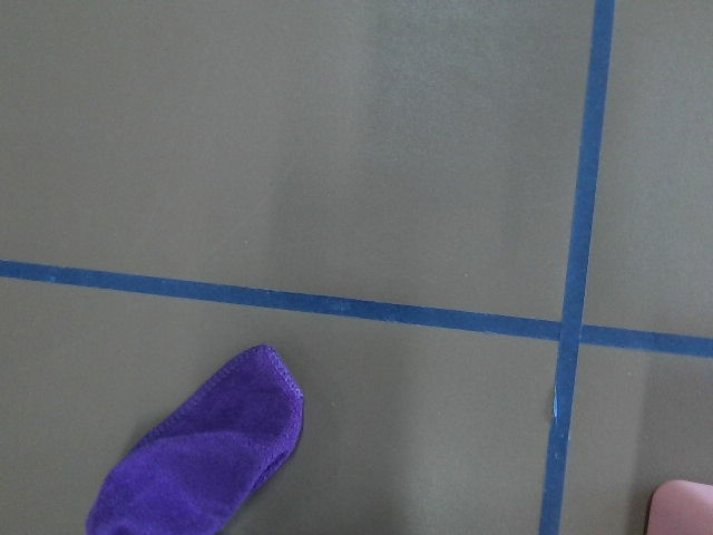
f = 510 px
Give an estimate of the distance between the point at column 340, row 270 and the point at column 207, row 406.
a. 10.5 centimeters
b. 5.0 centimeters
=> a. 10.5 centimeters
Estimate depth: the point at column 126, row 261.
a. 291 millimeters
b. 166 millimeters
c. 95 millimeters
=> a. 291 millimeters
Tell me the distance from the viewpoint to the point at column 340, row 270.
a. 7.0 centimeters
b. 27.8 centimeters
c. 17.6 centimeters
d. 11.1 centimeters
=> b. 27.8 centimeters
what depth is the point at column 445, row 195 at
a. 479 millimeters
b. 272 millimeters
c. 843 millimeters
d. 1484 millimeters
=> b. 272 millimeters
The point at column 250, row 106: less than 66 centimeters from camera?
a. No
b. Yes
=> b. Yes
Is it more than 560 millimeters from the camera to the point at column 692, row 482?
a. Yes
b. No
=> b. No
